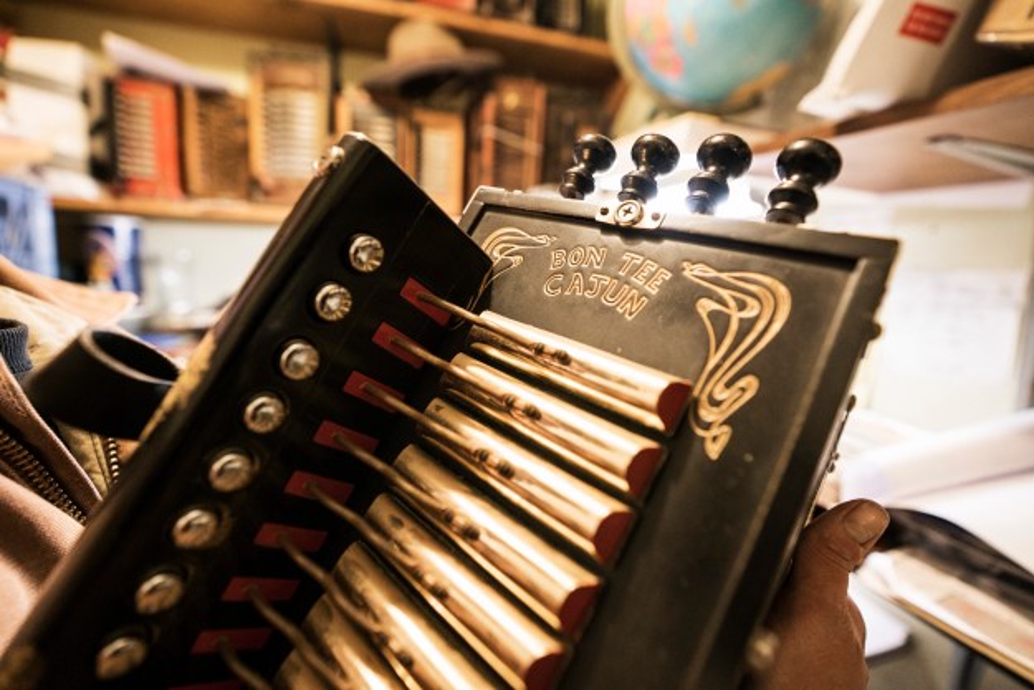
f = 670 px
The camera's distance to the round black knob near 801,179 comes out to 11.3 inches.
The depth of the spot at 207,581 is 12.2 inches.
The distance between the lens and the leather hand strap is 11.3 inches.
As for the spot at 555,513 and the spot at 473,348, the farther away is the spot at 473,348.
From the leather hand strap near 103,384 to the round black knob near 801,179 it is 12.2 inches.
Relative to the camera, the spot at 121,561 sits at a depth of 11.1 inches.
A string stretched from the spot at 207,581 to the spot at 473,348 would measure 6.5 inches.
